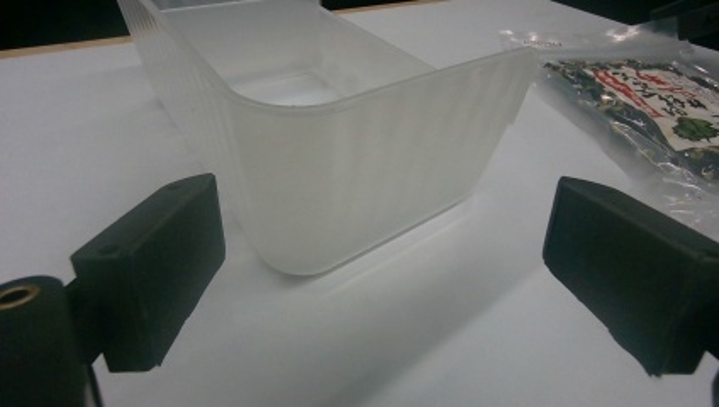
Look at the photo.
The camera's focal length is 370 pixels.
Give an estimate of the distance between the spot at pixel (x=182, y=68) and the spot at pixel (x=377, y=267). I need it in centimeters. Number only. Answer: 11.5
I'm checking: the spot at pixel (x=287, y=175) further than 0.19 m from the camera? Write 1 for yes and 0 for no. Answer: 0
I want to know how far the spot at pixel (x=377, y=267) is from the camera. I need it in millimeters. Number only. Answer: 171
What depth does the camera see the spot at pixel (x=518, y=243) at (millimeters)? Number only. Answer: 190
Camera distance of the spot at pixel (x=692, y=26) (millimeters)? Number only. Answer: 336
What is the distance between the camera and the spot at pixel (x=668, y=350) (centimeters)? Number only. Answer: 6.4
